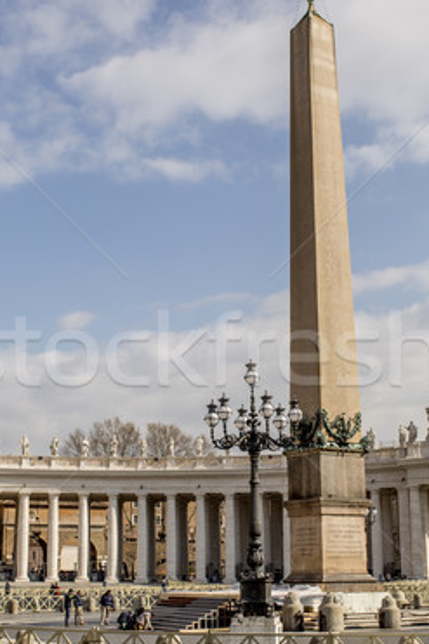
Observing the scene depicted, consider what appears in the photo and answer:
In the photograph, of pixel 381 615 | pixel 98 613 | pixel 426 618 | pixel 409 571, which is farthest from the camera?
pixel 409 571

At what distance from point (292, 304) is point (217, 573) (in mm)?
50040

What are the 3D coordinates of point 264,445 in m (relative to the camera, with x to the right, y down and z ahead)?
(1.44, 3.54, 25.51)

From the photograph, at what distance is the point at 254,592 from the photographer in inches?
932

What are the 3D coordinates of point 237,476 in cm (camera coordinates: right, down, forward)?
(183, 1255, 7212)

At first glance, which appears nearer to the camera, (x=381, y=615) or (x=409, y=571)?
(x=381, y=615)

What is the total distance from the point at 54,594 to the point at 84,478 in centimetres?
2631

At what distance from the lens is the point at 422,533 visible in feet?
223

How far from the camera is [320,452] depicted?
27.5 metres

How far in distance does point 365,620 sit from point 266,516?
173 feet

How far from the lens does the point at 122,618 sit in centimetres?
3356

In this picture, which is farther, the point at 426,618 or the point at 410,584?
the point at 410,584

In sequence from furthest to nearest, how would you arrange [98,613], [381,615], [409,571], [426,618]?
[409,571] → [98,613] → [426,618] → [381,615]

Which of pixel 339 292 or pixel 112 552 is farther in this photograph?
pixel 112 552

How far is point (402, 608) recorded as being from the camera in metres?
34.7

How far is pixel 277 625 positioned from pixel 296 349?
8409mm

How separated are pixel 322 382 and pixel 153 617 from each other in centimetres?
1344

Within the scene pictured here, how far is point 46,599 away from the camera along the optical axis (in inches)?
1759

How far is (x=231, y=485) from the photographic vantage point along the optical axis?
7233 cm

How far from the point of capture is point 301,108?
96.4ft

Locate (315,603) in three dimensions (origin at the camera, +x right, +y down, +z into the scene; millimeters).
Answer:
(3046, 8511, 26815)

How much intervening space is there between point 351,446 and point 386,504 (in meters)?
50.6

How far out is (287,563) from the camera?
2850 inches
